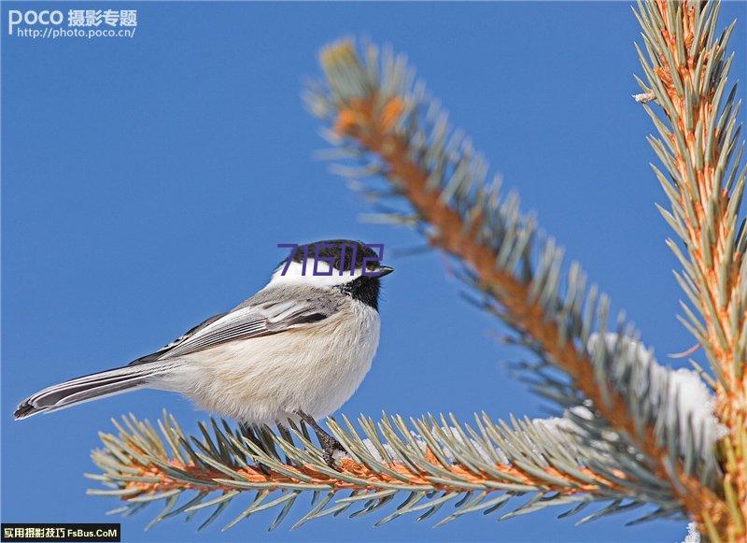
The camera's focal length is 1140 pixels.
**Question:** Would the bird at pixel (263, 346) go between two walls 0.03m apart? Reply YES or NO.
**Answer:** NO

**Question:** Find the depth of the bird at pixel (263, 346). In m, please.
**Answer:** around 0.343m

